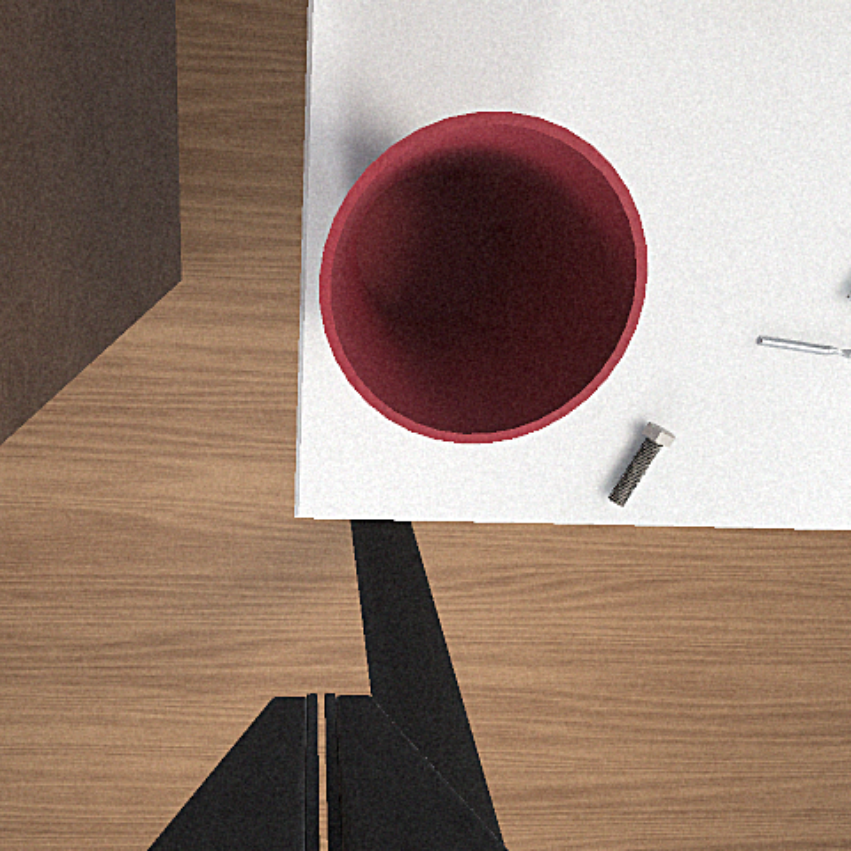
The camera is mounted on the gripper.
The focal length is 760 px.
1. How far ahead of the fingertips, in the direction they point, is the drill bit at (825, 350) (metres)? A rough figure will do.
That'd be 0.22 metres.
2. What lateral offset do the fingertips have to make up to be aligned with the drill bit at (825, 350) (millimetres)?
213 millimetres right, more or less.
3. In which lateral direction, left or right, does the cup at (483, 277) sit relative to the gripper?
Pretty sure it's right.
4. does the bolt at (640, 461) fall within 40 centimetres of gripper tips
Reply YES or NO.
YES
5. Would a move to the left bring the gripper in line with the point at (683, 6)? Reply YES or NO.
NO
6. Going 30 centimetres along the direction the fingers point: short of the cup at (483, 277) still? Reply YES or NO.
NO
